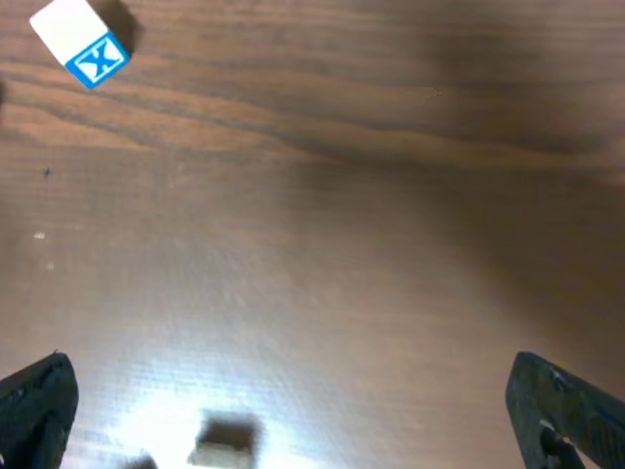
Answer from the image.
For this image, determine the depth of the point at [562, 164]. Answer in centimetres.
~23.9 cm

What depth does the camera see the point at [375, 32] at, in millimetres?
~245 mm

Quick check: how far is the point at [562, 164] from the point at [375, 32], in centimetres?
~12.4 cm

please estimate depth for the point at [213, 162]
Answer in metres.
~0.236 m

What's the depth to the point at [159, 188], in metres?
~0.234 m

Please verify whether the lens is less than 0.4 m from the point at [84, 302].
Yes

